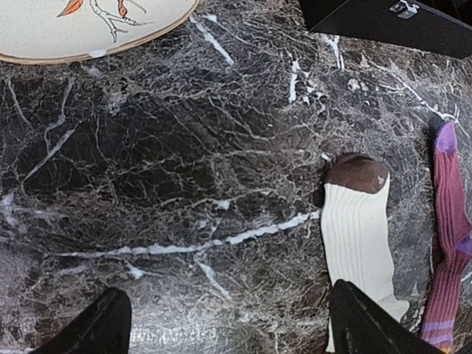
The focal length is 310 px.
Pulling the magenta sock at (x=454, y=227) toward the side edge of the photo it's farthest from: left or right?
Left
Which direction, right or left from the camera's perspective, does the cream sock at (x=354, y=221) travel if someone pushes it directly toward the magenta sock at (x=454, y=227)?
Right
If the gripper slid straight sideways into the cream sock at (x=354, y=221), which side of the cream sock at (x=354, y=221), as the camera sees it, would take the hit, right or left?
Left
